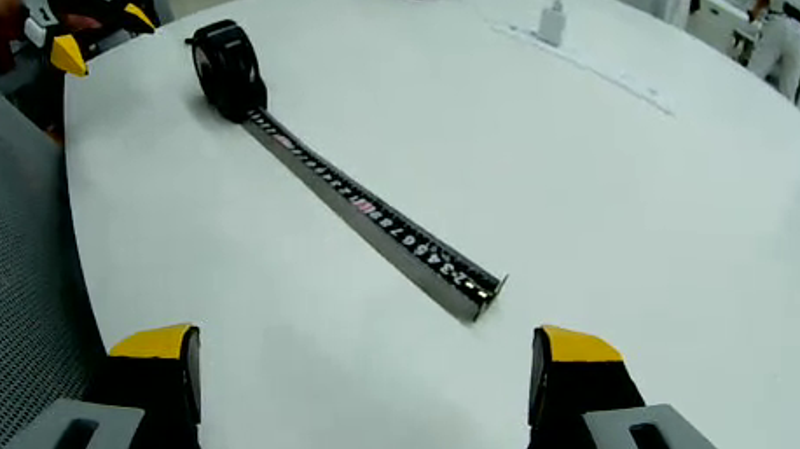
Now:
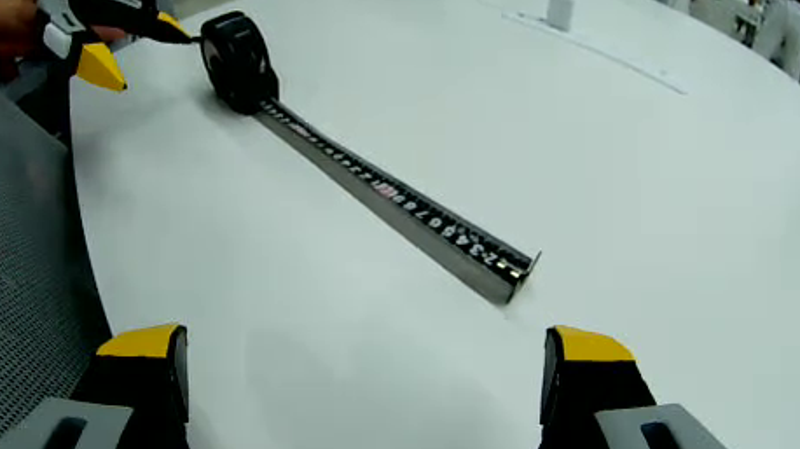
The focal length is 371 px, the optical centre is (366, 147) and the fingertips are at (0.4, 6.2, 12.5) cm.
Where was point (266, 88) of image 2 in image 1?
[254, 97]
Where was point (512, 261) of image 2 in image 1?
[480, 281]
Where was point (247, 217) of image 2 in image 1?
[231, 225]
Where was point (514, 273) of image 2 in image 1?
[482, 293]
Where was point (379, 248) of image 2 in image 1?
[355, 263]
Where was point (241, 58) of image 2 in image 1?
[231, 67]
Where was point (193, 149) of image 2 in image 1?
[181, 153]
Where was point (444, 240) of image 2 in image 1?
[416, 258]
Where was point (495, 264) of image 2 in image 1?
[464, 284]
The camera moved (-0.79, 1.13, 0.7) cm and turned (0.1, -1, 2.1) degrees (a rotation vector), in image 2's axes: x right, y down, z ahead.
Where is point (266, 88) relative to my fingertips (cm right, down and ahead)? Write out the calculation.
Same point in image 1: (254, 97)
Lens distortion: too large to triangulate
Estimated depth ~ 32.0 cm
Right of the camera ~ -8.9 cm
Down from the camera ~ -5.3 cm
From the fingertips = (right, down, depth) - fingertips = (-8.9, -5.3, 32.0) - (0.4, 6.2, 12.5) = (-9.3, -11.5, 19.5) cm
Between the fingers? no
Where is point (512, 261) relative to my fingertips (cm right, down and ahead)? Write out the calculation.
Same point in image 1: (480, 281)
Lens distortion: too large to triangulate
Estimated depth ~ 17.8 cm
Right of the camera ~ 7.7 cm
Down from the camera ~ 6.0 cm
From the fingertips = (right, down, depth) - fingertips = (7.7, 6.0, 17.8) - (0.4, 6.2, 12.5) = (7.3, -0.2, 5.3) cm
Between the fingers? no
